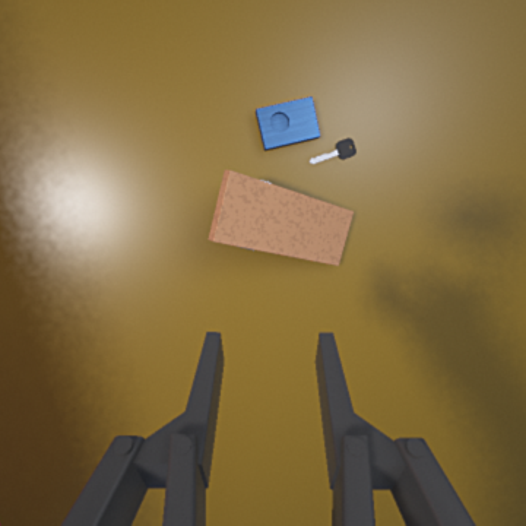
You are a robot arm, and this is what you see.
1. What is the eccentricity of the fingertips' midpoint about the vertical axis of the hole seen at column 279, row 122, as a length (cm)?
14.8
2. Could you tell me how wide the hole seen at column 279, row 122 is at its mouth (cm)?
2.1
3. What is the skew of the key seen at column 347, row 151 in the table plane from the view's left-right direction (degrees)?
20
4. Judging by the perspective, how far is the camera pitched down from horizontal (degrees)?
80
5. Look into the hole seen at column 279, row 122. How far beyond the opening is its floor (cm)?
0.6
